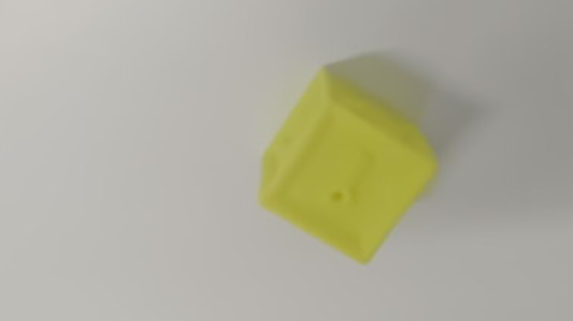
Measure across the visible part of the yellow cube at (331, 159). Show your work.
True size ≈ 6.7 cm
Edges: (282, 127), (407, 209)
Apparent size = sqrt((407 - 282)^2 + (209 - 127)^2) = 149 px
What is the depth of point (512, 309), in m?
0.39
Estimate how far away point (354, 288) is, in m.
0.38
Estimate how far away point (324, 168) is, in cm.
30.4
